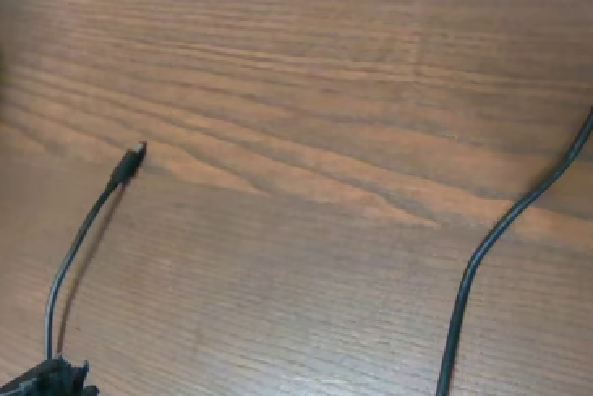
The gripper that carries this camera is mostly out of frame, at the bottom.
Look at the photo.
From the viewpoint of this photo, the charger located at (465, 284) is twenty-six centimetres away.
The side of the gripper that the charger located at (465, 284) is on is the right.
